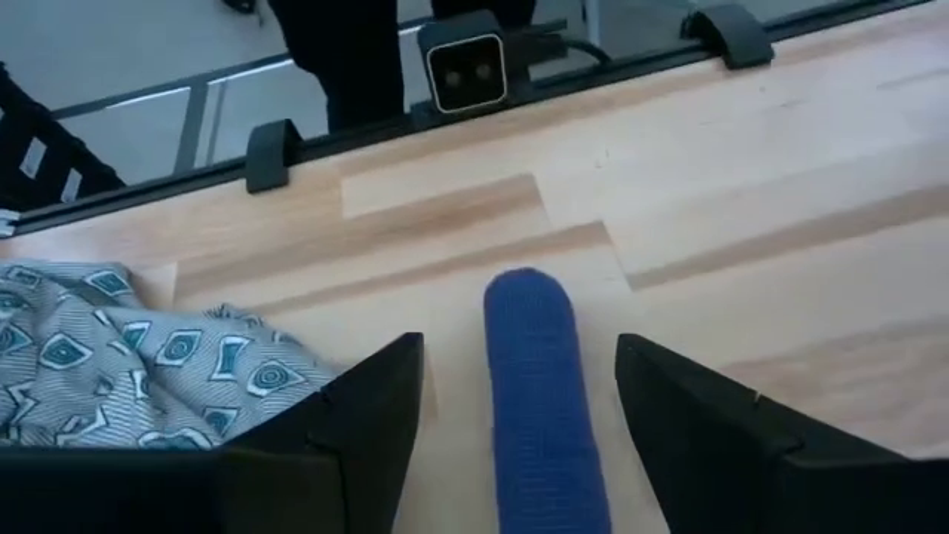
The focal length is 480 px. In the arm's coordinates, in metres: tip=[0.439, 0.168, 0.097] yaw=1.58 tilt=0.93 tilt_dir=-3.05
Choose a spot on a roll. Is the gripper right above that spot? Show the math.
Roll: pixel (541, 401)
Spot straight below the gripper: (527, 430)
Gap right in the image ~ 0.005 m
Gap up in the image ~ 0.010 m
Image right, in the arm's axes = (cos(yaw), sin(yaw)) = (cos(1.58), sin(1.58)) = (-0.009, 1.000)
Image up, in the arm's axes = (-sin(yaw), cos(yaw)) = (-1.000, -0.009)
Move = gap right * image right + gap up * image up = 0.005 * (-0.009, 1.000) + 0.010 * (-1.000, -0.009) = (-0.010, 0.005) m
New position = tip + move = (0.439, 0.168) + (-0.010, 0.005) = (0.429, 0.173) m
Length of the move = sqrt((-0.010)**2 + 0.005**2) = 0.011 m
Lined up (within 0.02 m)? 0.011 < 0.02, so yes
